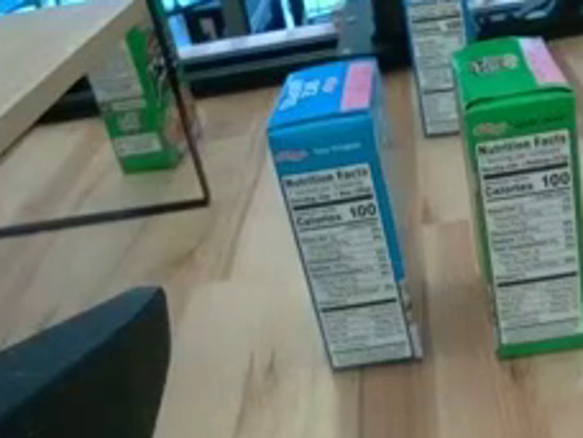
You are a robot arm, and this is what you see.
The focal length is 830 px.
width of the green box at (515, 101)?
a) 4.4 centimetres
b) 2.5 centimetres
a) 4.4 centimetres

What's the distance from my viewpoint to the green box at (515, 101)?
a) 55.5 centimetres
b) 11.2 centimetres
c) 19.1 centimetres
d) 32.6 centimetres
d) 32.6 centimetres

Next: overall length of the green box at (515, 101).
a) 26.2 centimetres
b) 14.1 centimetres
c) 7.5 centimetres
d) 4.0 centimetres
b) 14.1 centimetres

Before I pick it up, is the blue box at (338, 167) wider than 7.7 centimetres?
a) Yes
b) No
b) No

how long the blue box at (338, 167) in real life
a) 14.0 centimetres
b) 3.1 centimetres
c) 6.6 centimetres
a) 14.0 centimetres

